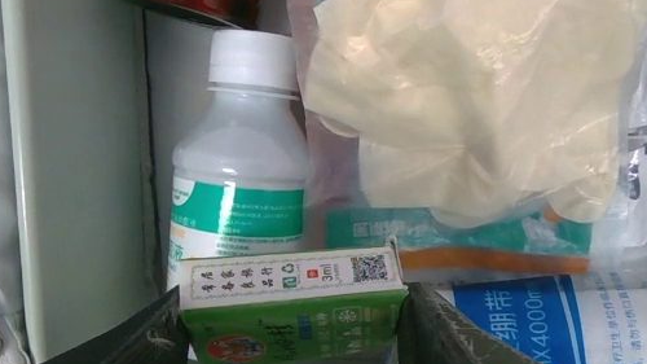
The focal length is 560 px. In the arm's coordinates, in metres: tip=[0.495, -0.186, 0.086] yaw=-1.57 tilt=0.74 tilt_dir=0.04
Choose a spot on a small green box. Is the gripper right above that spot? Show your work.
Small green box: pixel (294, 306)
Spot straight below the gripper: (305, 295)
Offset right in the image ≈ 0.000 m
Offset up in the image ≈ 0.004 m
Image right, in the arm's axes = (cos(yaw), sin(yaw)) = (cos(-1.57), sin(-1.57)) = (0.001, -1.000)
Image up, in the arm's axes = (-sin(yaw), cos(yaw)) = (1.000, 0.001)
Move = offset right * image right + offset up * image up = 0.000 * (0.001, -1.000) + 0.004 * (1.000, 0.001) = (0.004, 0.000) m
Goal = tip + move = (0.495, -0.186) + (0.004, 0.000) = (0.499, -0.186) m
Length of the move = sqrt(0.004^2 + 0.000^2) = 0.004 m
Lined up (within 0.02 m)? 0.004 < 0.02, so yes
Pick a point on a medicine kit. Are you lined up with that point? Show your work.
Medicine kit: pixel (74, 130)
Spot straight below the gripper: (305, 295)
Offset right in the image ≈ -0.064 m
Offset up in the image ≈ 0.044 m
Image right, in the arm's axes = (cos(yaw), sin(yaw)) = (cos(-1.57), sin(-1.57)) = (0.001, -1.000)
Image up, in the arm's axes = (-sin(yaw), cos(yaw)) = (1.000, 0.001)
Move = offset right * image right + offset up * image up = -0.064 * (0.001, -1.000) + 0.044 * (1.000, 0.001) = (0.044, 0.064) m
Goal = tip + move = (0.495, -0.186) + (0.044, 0.064) = (0.539, -0.122) m
Length of the move = sqrt(0.044^2 + 0.064^2) = 0.078 m
Lined up (within 0.02 m)? 0.078 >= 0.02, so no
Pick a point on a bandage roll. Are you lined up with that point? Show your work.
Bandage roll: pixel (606, 330)
Spot straight below the gripper: (305, 295)
Offset right in the image ≈ 0.081 m
Offset up in the image ≈ -0.010 m
Image right, in the arm's axes = (cos(yaw), sin(yaw)) = (cos(-1.57), sin(-1.57)) = (0.001, -1.000)
Image up, in the arm's axes = (-sin(yaw), cos(yaw)) = (1.000, 0.001)
Move = offset right * image right + offset up * image up = 0.081 * (0.001, -1.000) + (-0.010) * (1.000, 0.001) = (-0.010, -0.081) m
Goal = tip + move = (0.495, -0.186) + (-0.010, -0.081) = (0.485, -0.267) m
Length of the move = sqrt((-0.010)^2 + (-0.081)^2) = 0.082 m
Lined up (within 0.02 m)? 0.082 >= 0.02, so no
